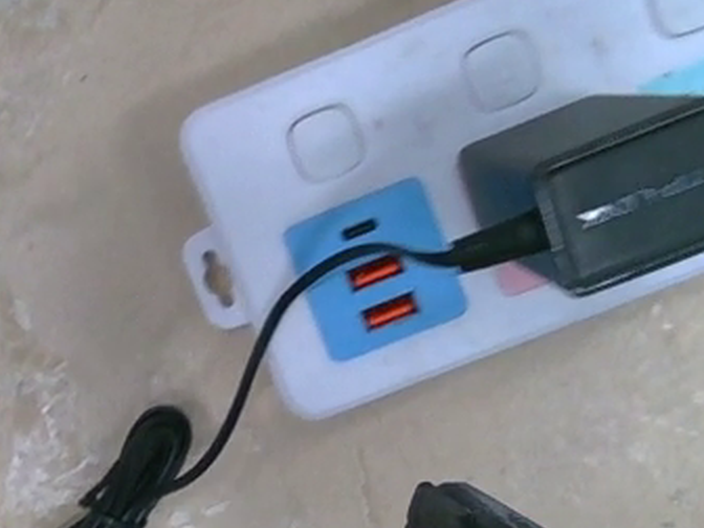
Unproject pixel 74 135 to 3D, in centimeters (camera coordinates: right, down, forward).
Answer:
(-7.3, -3.4, 23.2)

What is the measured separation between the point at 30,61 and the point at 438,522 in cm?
16.3

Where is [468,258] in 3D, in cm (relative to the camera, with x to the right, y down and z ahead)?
(2.0, -0.1, 17.1)

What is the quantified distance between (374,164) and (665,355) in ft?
0.32

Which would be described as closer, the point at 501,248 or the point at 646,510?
the point at 501,248

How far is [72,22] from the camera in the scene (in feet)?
0.76

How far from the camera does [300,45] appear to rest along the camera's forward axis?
0.777ft

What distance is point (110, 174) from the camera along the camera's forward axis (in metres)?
0.23

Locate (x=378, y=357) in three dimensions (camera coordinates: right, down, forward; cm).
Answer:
(0.5, 2.2, 21.3)

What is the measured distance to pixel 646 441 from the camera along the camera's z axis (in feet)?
0.83

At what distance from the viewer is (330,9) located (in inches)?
9.34

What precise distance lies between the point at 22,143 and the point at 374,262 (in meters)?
0.10

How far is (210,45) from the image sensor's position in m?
0.23

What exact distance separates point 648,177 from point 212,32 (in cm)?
11.9

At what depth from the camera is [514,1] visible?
0.694 ft

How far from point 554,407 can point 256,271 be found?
93mm

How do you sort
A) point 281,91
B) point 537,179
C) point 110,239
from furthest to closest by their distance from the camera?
point 110,239
point 281,91
point 537,179

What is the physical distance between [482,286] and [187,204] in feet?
0.26

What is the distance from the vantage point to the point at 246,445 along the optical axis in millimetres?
241

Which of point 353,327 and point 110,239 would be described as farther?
point 110,239

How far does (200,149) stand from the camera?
0.676 ft

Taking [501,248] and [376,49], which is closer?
[501,248]

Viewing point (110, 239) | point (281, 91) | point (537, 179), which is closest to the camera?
point (537, 179)
